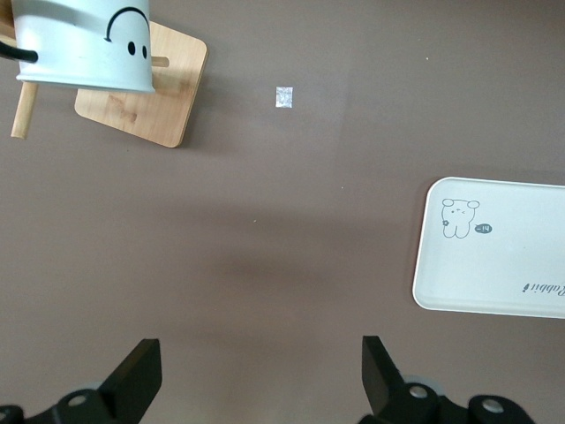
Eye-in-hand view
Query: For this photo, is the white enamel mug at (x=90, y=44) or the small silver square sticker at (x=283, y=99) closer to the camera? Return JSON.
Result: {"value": "white enamel mug"}
